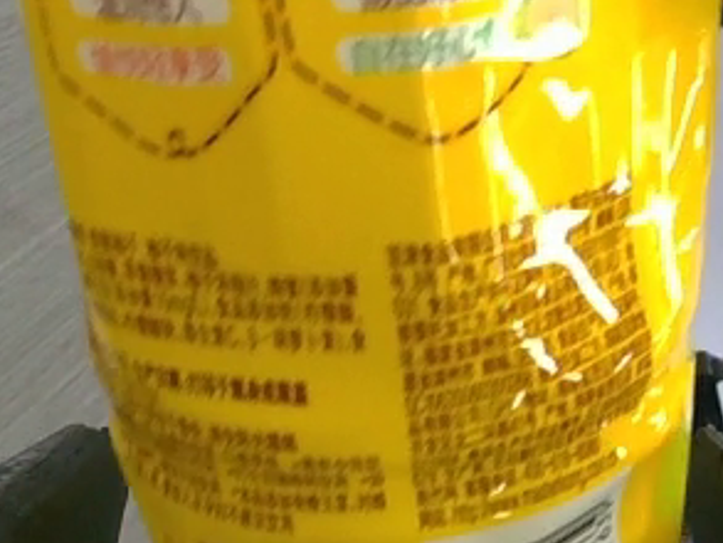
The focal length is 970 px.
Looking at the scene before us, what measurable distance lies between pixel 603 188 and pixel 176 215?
0.035 meters

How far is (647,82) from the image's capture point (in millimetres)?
82

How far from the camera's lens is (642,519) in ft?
0.325

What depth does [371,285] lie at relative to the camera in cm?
7.7

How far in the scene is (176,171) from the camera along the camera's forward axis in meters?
0.077

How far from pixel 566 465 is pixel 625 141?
3.0cm

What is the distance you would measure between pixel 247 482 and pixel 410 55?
0.041 m

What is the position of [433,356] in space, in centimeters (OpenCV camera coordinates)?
(0.6, 0.7, 7.9)

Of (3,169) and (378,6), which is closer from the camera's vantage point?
(378,6)

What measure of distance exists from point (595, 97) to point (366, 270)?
0.077ft

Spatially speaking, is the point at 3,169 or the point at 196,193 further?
the point at 3,169

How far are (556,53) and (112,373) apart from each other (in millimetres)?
51

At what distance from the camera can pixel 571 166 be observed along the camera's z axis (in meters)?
0.079

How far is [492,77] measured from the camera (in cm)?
7.3

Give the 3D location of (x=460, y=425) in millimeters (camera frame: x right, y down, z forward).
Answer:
(9, 13, 82)

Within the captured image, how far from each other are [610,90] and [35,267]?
33.2 centimetres

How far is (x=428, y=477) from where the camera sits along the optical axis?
8.4 centimetres

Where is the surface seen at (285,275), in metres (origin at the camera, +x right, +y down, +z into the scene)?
(-0.006, 0.000, 0.078)

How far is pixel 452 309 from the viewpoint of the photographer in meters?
0.078

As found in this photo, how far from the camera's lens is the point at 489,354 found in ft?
0.264

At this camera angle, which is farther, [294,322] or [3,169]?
[3,169]
